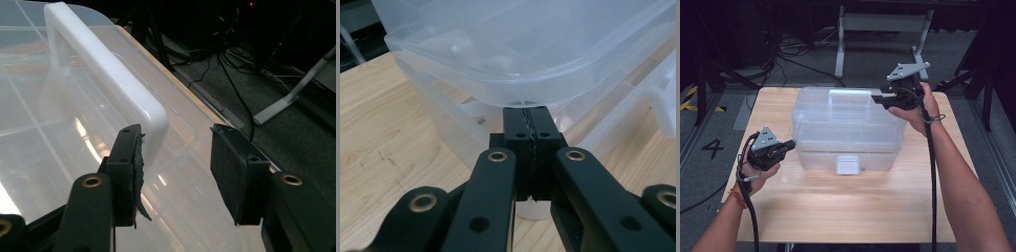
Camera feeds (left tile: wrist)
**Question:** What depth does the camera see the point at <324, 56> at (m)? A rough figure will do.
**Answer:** Around 1.31 m

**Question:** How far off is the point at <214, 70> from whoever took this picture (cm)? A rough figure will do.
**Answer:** Around 166 cm

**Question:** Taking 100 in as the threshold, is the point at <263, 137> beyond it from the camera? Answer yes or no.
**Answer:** No

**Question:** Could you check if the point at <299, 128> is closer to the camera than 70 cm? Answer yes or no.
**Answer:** No

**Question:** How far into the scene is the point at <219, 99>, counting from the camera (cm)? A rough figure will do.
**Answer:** Around 150 cm

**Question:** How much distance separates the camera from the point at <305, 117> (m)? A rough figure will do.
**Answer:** Around 1.56 m

